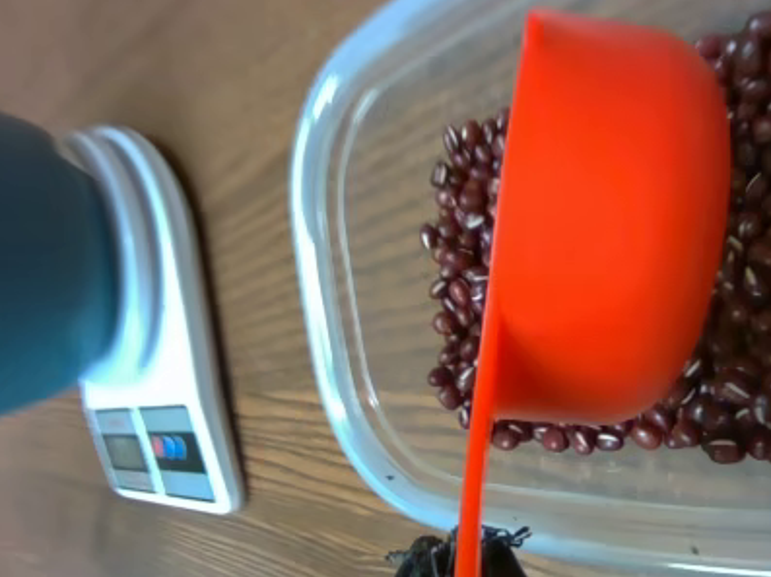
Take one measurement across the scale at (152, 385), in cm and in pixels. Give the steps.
True span ≈ 21.5 cm
Edges: (105, 127), (173, 506)
Span in the image = √((173 − 105)² + (506 − 127)²) = 385 px
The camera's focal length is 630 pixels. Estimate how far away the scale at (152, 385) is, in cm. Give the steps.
Depth = focal length × true span ÷ span in the image = 630 × 21.5 ÷ 385 = 35.2 cm
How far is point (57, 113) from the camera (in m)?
0.45
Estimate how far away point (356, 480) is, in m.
0.28
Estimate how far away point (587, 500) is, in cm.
20.3
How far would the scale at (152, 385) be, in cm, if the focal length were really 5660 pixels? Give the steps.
Depth = focal length × true span ÷ span in the image = 5660 × 21.5 ÷ 385 = 316.1 cm
